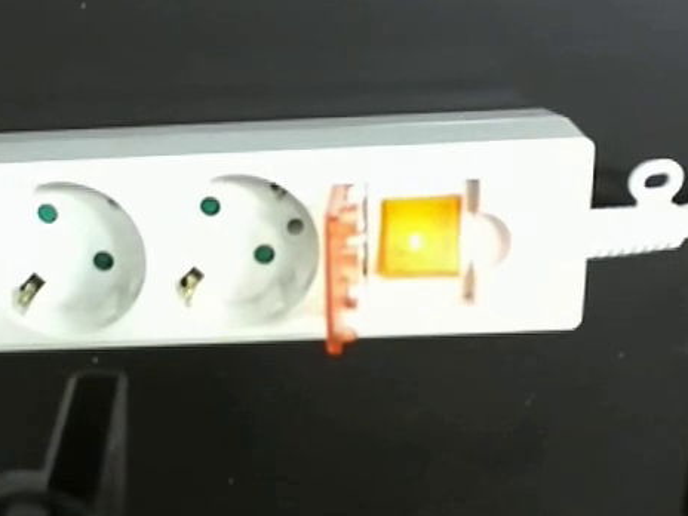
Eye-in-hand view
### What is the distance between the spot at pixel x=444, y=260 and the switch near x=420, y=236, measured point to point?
0.9 centimetres.

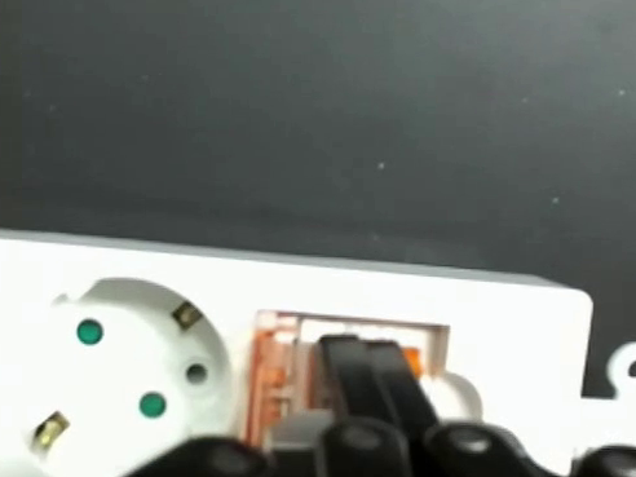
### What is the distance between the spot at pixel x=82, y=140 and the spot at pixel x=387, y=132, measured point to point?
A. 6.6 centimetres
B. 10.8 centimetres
A. 6.6 centimetres

